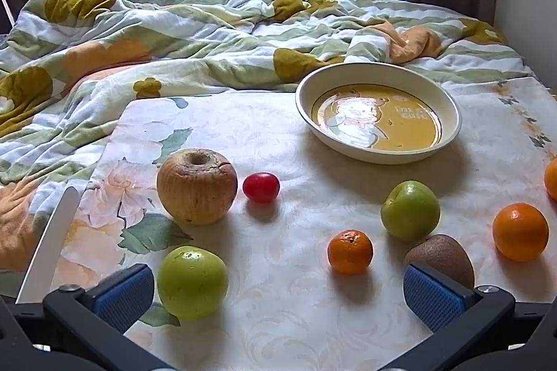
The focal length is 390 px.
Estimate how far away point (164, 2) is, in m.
1.305
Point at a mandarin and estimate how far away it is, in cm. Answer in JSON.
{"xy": [349, 251], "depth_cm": 29.1}
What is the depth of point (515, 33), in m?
1.164
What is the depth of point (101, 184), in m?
0.380
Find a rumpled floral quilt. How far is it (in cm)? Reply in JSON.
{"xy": [18, 106], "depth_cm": 82.2}
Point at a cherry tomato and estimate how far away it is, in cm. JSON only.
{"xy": [260, 187], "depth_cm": 35.3}
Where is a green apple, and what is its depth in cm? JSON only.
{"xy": [192, 282], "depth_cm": 25.5}
